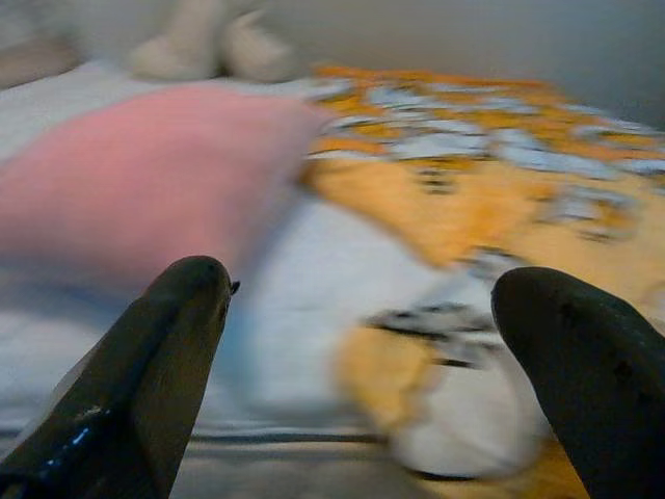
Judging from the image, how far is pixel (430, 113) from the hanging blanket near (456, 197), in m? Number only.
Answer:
0.487
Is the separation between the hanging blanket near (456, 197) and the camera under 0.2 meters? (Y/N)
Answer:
N
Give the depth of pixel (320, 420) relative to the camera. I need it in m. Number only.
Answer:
0.340
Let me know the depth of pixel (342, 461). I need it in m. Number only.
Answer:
0.349
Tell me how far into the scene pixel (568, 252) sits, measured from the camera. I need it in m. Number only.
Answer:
0.388
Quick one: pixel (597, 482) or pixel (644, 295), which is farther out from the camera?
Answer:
pixel (644, 295)
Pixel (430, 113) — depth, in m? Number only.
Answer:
0.947
